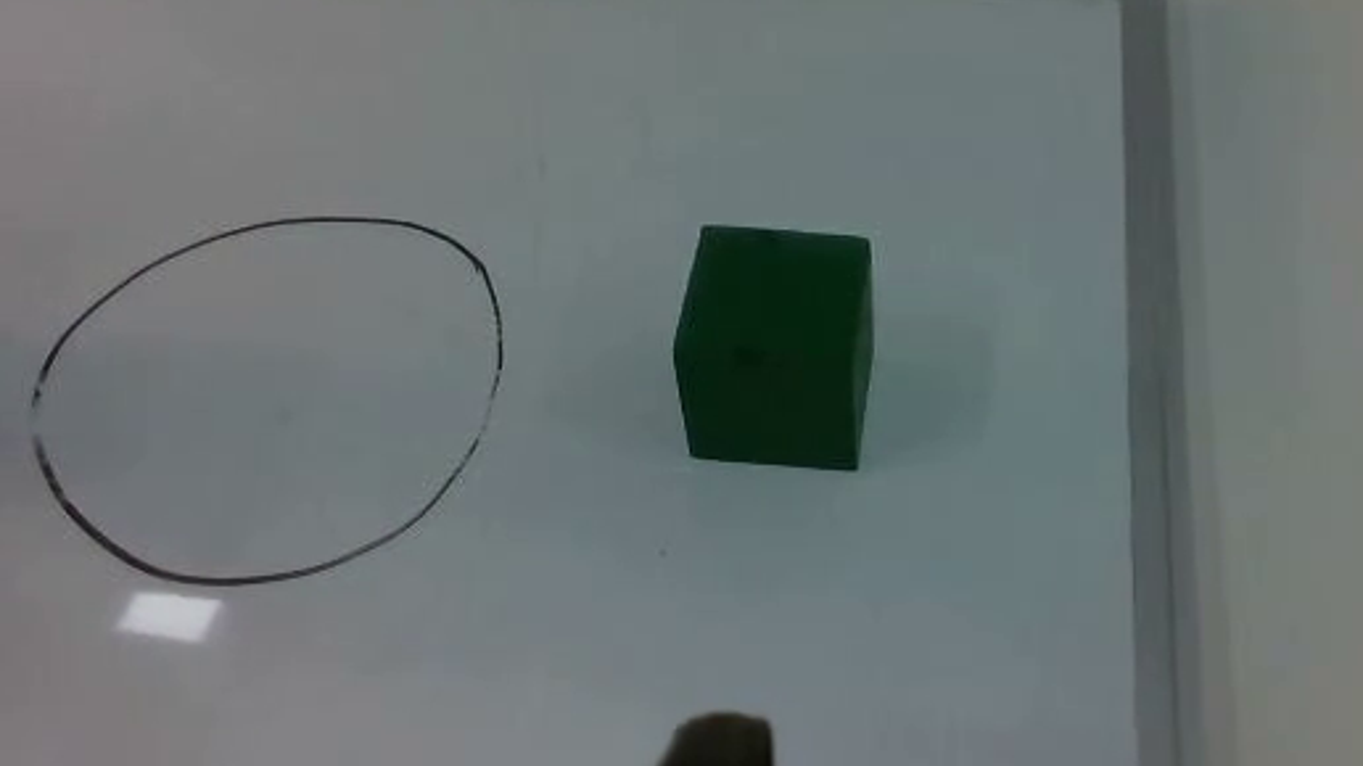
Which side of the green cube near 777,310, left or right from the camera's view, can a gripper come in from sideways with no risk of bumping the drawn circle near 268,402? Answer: right
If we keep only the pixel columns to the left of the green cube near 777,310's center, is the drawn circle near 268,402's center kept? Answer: yes
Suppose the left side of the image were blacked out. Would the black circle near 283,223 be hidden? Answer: yes
